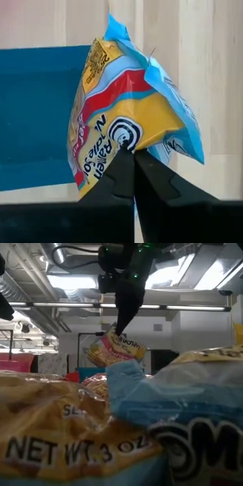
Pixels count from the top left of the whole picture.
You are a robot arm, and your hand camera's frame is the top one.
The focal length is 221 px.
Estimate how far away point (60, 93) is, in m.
0.263
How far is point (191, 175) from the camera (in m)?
0.294
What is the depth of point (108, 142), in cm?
10.8
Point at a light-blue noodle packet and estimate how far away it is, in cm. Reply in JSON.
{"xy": [125, 111], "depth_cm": 10.4}
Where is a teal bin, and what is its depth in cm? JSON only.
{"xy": [0, 121], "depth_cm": 25.5}
